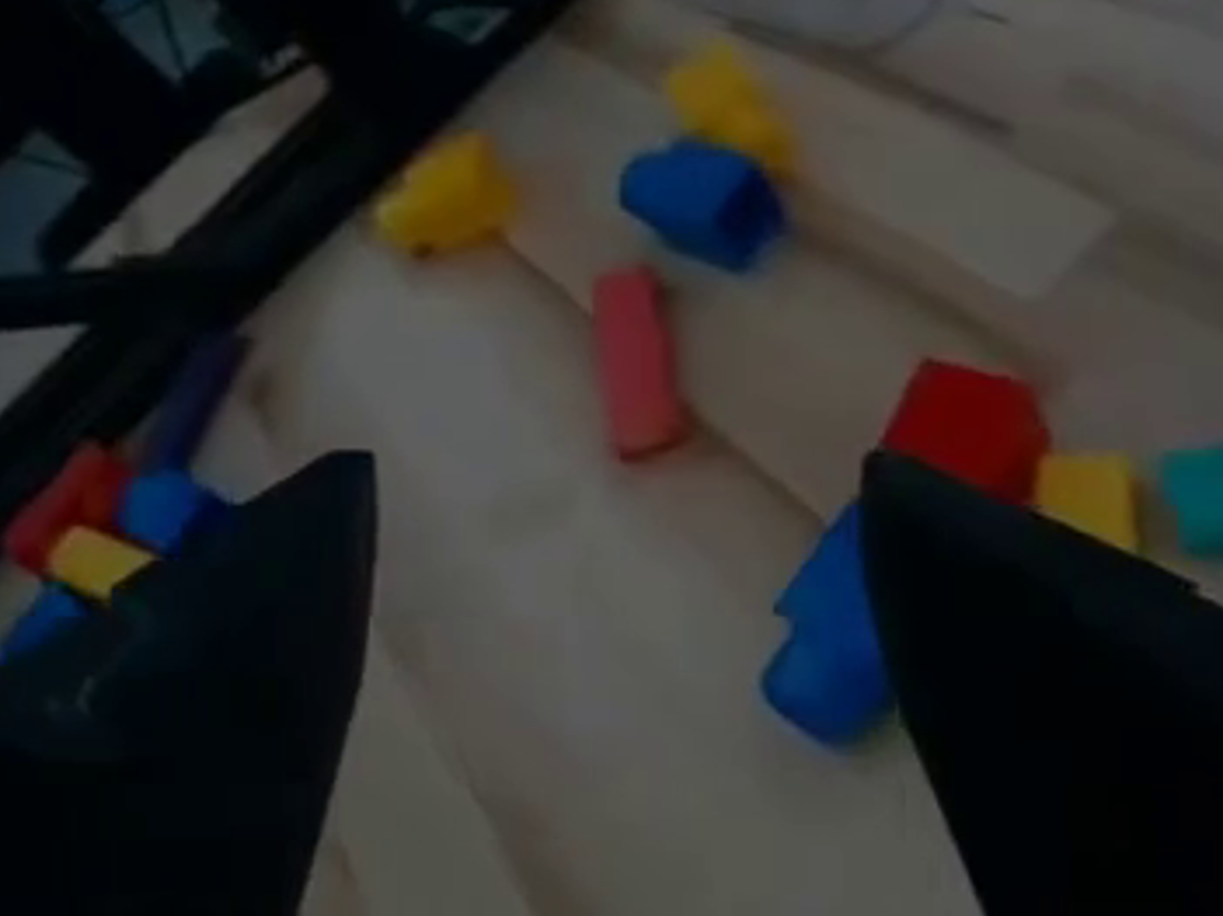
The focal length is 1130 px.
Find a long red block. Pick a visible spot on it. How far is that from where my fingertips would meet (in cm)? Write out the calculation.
Where the fingertips would meet: pixel (627, 494), depth: about 10.9 cm
Long red block: pixel (78, 503), depth: about 50.8 cm
Ahead = object depth - fingertip depth = 50.8 - 10.9 = 39.9 cm
Right of the fingertips: about -20.8 cm
Down from the fingertips: about 7.2 cm
Straight-line distance = sqrt(ahead^2 + right^2 + down^2) = sqrt(39.9^2 + (-20.8)^2 + 7.2^2) = 45.6 cm
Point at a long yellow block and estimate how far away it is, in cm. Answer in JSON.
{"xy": [1085, 482], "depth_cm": 29.4}
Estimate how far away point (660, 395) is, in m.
0.388
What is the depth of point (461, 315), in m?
0.487
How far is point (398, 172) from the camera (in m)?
0.576
